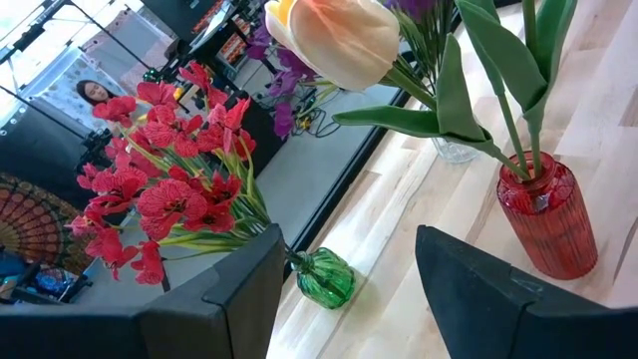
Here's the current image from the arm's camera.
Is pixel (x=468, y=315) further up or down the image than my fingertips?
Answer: Down
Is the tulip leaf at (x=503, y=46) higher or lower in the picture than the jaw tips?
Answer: Higher
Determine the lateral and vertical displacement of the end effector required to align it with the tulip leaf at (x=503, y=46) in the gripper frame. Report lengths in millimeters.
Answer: Right 74 mm and up 64 mm
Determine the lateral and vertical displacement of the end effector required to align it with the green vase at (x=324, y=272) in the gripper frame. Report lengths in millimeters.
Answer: Left 8 mm and down 192 mm
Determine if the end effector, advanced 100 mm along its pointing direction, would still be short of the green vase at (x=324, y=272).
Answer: Yes
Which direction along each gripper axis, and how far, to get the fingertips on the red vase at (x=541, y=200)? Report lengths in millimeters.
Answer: Right 145 mm, down 34 mm and forward 113 mm
